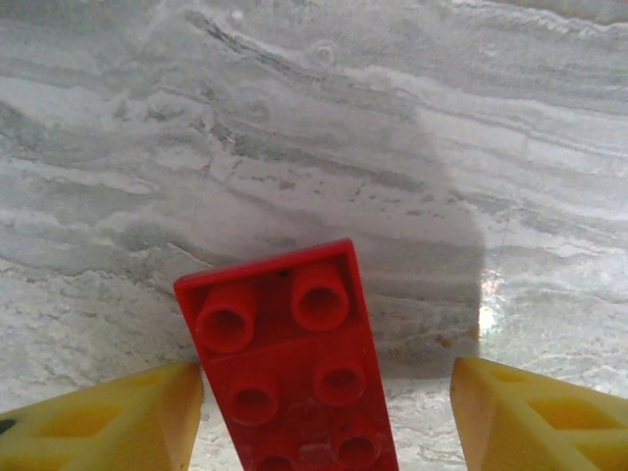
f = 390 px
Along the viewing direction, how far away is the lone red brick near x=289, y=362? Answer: Depth: 3.0in.
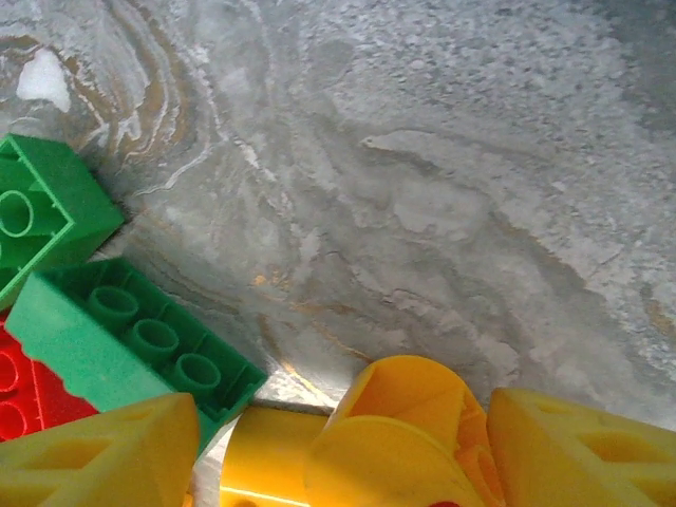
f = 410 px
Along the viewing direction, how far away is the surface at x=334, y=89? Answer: Depth: 4.5in.
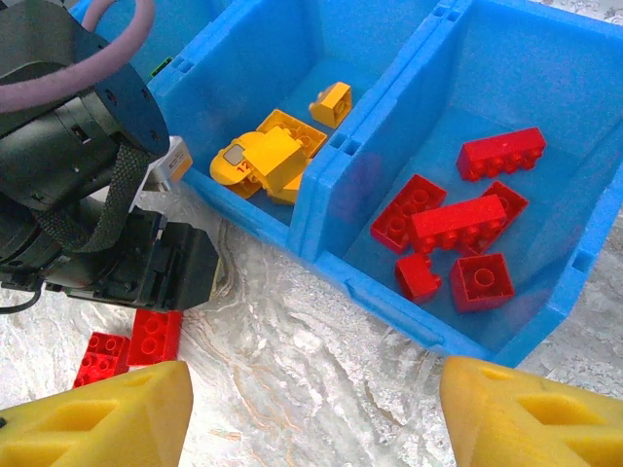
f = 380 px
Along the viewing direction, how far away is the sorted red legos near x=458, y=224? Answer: Depth: 10.5in.
